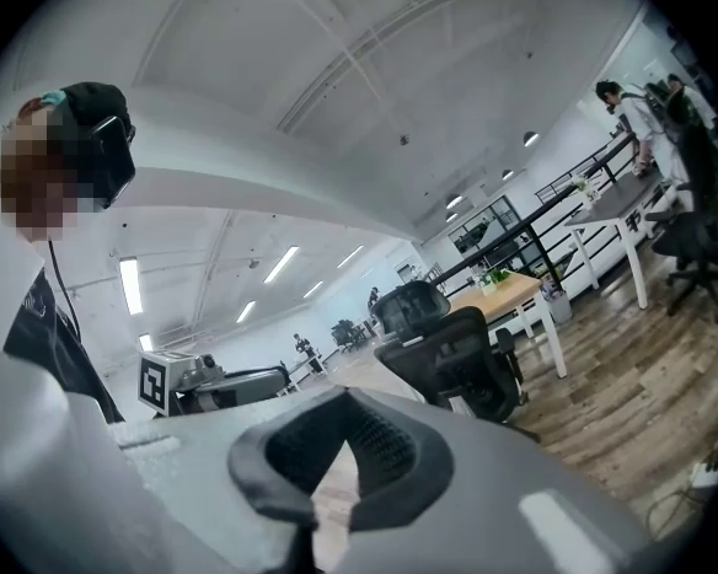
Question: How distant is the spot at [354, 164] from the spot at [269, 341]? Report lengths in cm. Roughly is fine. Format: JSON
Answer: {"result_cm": 604}

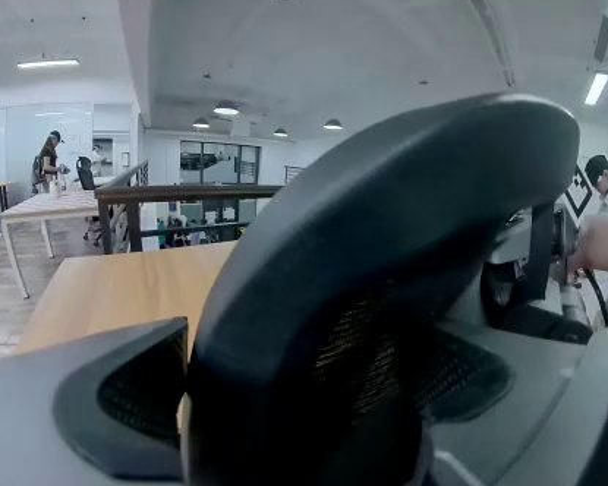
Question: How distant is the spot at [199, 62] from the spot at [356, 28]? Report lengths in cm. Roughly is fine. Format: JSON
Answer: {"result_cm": 331}

